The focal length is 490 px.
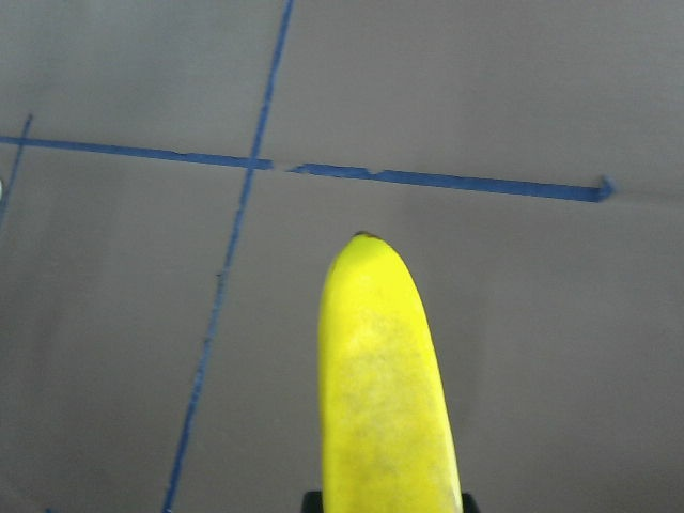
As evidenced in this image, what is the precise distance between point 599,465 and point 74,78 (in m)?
0.71

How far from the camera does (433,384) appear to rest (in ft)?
0.44

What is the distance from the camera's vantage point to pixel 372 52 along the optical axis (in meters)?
0.44

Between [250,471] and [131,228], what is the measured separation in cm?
28.9

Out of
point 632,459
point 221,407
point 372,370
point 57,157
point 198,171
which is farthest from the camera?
point 57,157

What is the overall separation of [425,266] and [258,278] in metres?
0.16

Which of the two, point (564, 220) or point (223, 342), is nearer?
point (564, 220)

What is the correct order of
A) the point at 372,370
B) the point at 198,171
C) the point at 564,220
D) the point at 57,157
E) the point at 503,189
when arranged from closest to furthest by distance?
the point at 372,370 < the point at 564,220 < the point at 503,189 < the point at 198,171 < the point at 57,157

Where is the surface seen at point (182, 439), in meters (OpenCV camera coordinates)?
(-0.149, 0.171, 0.457)

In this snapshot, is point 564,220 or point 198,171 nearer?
point 564,220

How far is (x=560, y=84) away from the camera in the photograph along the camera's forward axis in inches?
14.29

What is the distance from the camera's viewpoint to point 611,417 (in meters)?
0.31

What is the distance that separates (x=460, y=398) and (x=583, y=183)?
174 mm

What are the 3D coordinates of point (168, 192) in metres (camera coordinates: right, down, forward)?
(-0.186, -0.066, 0.525)

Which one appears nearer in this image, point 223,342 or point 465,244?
point 465,244

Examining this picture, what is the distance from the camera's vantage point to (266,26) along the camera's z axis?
506 millimetres

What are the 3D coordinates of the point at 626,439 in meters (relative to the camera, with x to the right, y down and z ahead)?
(0.175, 0.114, 0.304)

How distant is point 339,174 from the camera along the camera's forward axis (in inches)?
17.09

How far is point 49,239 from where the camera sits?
23.74 inches

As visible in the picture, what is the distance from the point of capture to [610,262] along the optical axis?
327 millimetres

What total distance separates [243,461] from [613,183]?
36.2 cm

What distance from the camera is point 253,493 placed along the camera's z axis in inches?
16.27

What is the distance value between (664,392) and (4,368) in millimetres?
676
